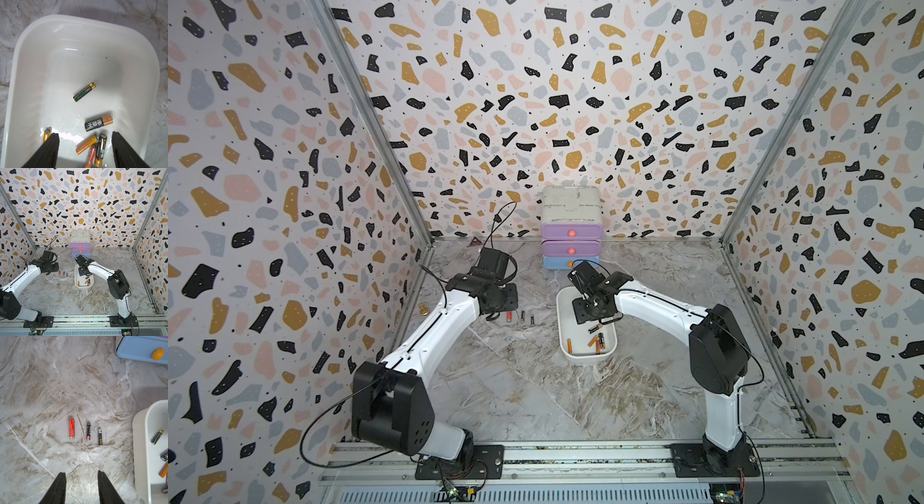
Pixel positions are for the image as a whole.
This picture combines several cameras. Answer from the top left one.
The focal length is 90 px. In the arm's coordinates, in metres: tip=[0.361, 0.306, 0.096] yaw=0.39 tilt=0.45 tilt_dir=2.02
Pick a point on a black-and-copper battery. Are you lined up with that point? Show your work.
Black-and-copper battery: at (98, 123)
Spot straight below the gripper: (87, 112)
Error right in the picture ≈ 0.020 m
Error up in the picture ≈ -0.015 m
Picture right, in the arm's axes = (cos(yaw), sin(yaw)) = (cos(0.39), sin(0.39)) = (0.925, 0.380)
Picture up, in the arm's axes = (-sin(yaw), cos(yaw)) = (-0.380, 0.925)
Move = error right × picture right + error up × picture up = 0.020 × (0.925, 0.380) + (-0.015) × (-0.380, 0.925) = (0.024, -0.006) m
Target = tip + move = (0.361, 0.306) + (0.024, -0.006) = (0.385, 0.300) m
Length of the move = √(0.024² + (-0.006)²) = 0.025 m
Lined up (within 0.02 m)? 0.025 ≥ 0.02, so no
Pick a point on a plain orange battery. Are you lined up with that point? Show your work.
Plain orange battery: at (86, 144)
Spot straight below the gripper: (87, 112)
Error right in the picture ≈ -0.001 m
Error up in the picture ≈ -0.052 m
Picture right, in the arm's axes = (cos(yaw), sin(yaw)) = (cos(0.39), sin(0.39)) = (0.925, 0.380)
Picture up, in the arm's axes = (-sin(yaw), cos(yaw)) = (-0.380, 0.925)
Move = error right × picture right + error up × picture up = -0.001 × (0.925, 0.380) + (-0.052) × (-0.380, 0.925) = (0.019, -0.048) m
Target = tip + move = (0.361, 0.306) + (0.019, -0.048) = (0.380, 0.258) m
Length of the move = √(0.019² + (-0.048)²) = 0.052 m
Lined up (within 0.02 m)? 0.052 ≥ 0.02, so no
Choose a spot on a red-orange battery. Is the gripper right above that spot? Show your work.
Red-orange battery: at (90, 156)
Spot straight below the gripper: (87, 112)
Error right in the picture ≈ 0.007 m
Error up in the picture ≈ -0.072 m
Picture right, in the arm's axes = (cos(yaw), sin(yaw)) = (cos(0.39), sin(0.39)) = (0.925, 0.380)
Picture up, in the arm's axes = (-sin(yaw), cos(yaw)) = (-0.380, 0.925)
Move = error right × picture right + error up × picture up = 0.007 × (0.925, 0.380) + (-0.072) × (-0.380, 0.925) = (0.034, -0.064) m
Target = tip + move = (0.361, 0.306) + (0.034, -0.064) = (0.395, 0.242) m
Length of the move = √(0.034² + (-0.064)²) = 0.072 m
Lined up (within 0.02 m)? 0.072 ≥ 0.02, so no
